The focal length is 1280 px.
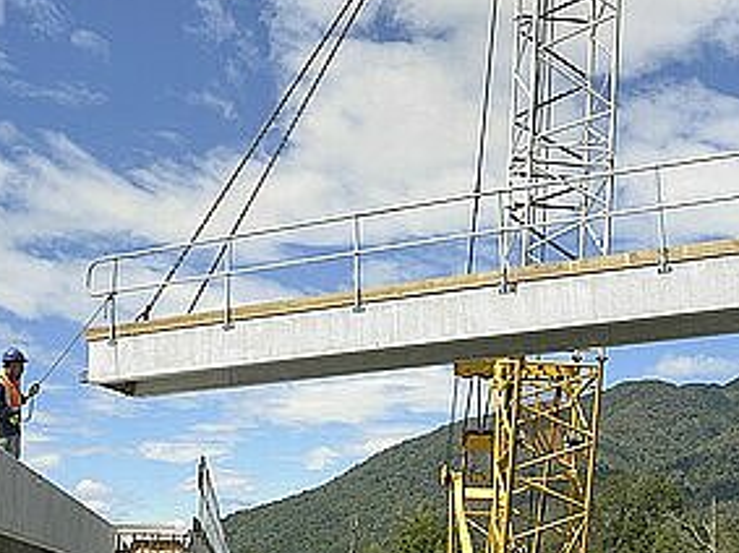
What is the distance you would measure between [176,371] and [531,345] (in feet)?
14.1

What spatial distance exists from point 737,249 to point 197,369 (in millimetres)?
6379

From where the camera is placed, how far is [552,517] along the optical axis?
83.1 feet

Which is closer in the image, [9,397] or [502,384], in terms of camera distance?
[9,397]

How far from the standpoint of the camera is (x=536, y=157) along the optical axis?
24.3 m

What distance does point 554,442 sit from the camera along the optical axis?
974 inches

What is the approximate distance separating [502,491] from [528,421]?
1.46m

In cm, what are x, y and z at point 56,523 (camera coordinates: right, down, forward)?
(-356, 281, 1449)

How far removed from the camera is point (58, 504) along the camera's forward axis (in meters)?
14.6

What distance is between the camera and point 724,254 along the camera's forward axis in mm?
13174

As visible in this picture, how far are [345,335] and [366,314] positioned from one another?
340 millimetres

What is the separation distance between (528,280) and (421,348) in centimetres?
148

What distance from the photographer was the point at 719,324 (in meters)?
13.7

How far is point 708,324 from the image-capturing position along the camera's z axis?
537 inches

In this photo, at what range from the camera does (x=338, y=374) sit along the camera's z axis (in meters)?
15.2

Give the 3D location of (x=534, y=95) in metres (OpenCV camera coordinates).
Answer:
(3.10, -3.40, 24.27)

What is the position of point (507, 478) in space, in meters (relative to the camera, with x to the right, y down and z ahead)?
(2.66, 3.89, 24.40)

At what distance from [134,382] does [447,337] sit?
4.12 m

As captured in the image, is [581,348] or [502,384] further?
[502,384]

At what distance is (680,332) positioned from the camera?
45.4 ft
